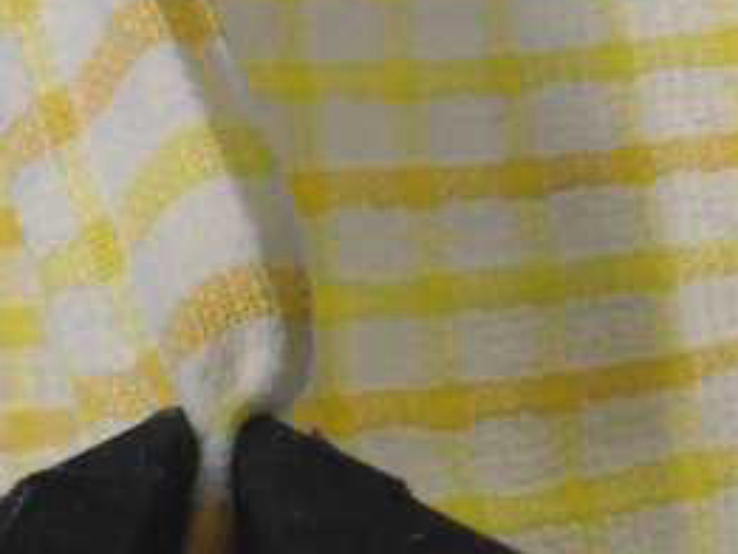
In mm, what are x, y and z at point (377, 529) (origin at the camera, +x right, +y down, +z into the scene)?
(1, 16, 114)

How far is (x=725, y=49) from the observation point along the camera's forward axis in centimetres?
23.5

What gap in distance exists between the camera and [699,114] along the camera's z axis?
23.3cm

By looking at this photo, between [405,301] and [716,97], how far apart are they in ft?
0.151

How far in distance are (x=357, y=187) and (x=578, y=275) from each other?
30 mm

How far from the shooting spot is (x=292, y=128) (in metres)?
0.236

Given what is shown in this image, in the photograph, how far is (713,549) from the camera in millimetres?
216

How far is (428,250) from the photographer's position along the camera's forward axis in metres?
0.230

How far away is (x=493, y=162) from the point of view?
233 mm

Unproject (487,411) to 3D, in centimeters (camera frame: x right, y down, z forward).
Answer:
(1.4, 1.6, 22.4)

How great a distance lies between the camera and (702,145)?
23.1cm

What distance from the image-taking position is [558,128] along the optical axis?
0.767 ft

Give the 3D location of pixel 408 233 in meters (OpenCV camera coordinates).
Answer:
(0.005, -0.005, 0.231)

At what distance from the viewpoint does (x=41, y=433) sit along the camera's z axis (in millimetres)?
228

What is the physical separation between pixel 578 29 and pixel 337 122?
3.3 cm
